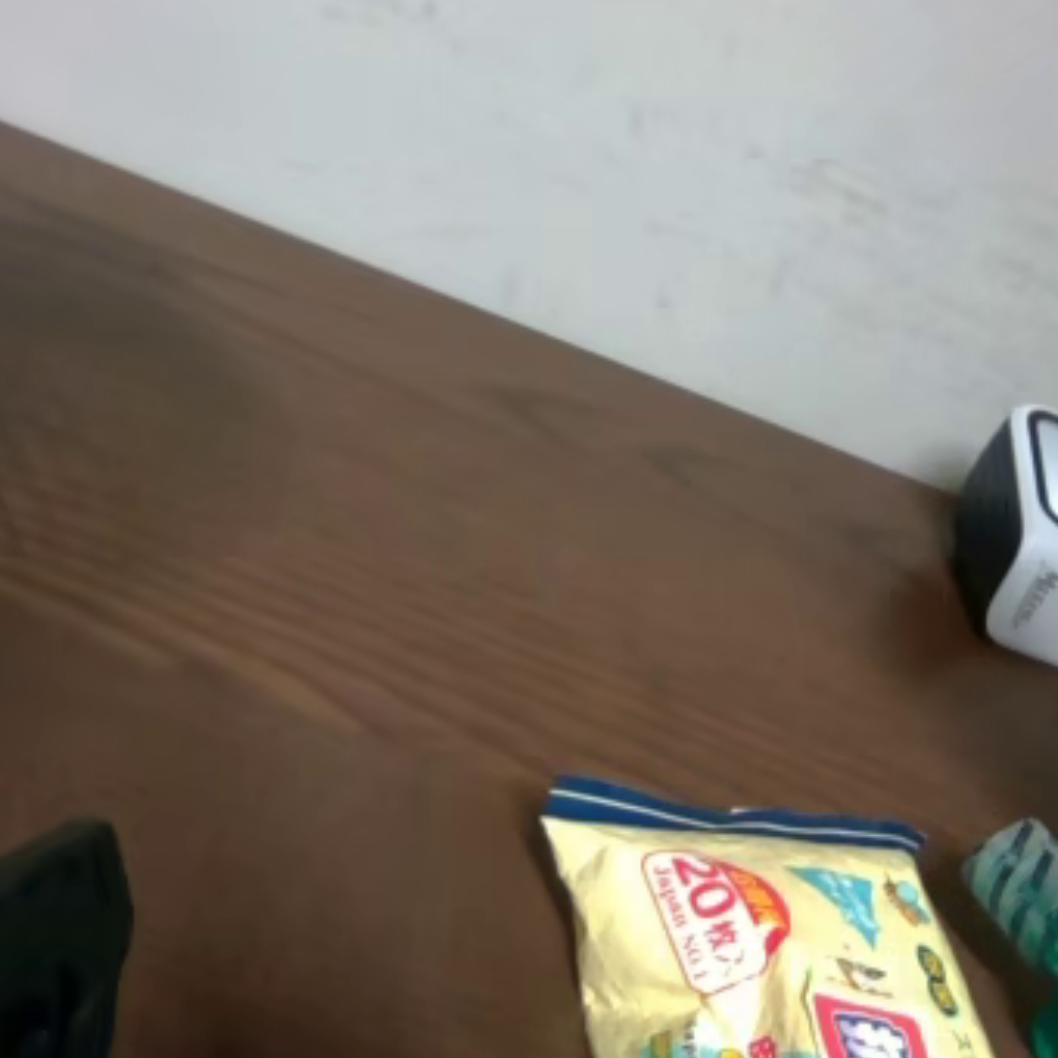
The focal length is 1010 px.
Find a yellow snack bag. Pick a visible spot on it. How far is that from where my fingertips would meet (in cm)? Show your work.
Where the fingertips would meet: at (587, 878), depth ~ 9.5 cm
Yellow snack bag: at (767, 969), depth ~ 25.5 cm
Forward = object depth - fingertip depth = 25.5 - 9.5 = 16.0 cm
Right of the fingertips ~ 4.4 cm
Down from the fingertips ~ 8.0 cm
Straight-line distance = sqrt(forward**2 + right**2 + down**2) = sqrt(16.0**2 + 4.4**2 + 8.0**2) = 18.4 cm
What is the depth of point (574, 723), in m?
0.352
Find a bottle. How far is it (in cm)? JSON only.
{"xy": [1031, 882], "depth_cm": 32.7}
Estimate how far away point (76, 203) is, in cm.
52.1
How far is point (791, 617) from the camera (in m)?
0.457
